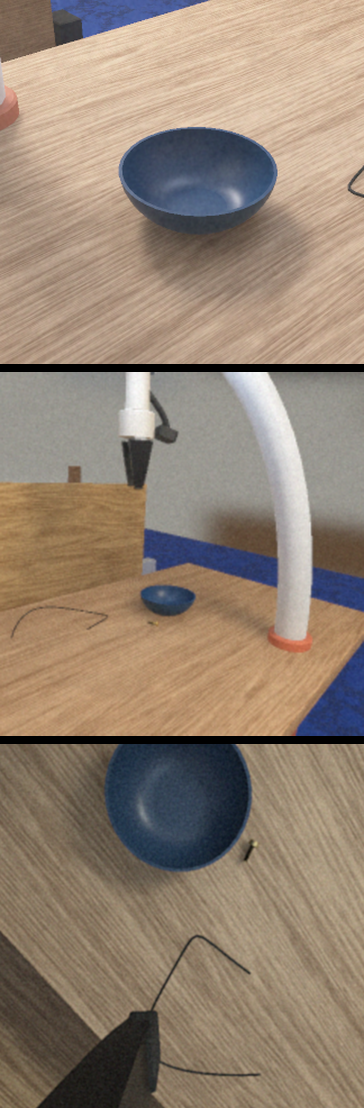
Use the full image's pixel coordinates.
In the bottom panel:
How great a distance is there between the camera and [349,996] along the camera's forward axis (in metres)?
0.417

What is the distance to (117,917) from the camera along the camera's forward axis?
39.8 cm

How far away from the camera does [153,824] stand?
0.371 m

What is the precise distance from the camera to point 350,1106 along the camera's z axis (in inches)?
17.89

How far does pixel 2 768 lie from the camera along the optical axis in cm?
36.6

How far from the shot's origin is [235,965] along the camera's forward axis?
1.344ft

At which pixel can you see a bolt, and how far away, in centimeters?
(250, 849), 37.2 centimeters

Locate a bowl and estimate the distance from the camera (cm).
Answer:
(178, 792), 36.4 cm

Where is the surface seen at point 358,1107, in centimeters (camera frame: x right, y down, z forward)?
(24.0, 24.7, 45.5)

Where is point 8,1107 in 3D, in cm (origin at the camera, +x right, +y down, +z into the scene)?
(-27.0, 28.5, 55.1)

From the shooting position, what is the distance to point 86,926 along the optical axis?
401mm

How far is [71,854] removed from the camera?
0.384 metres
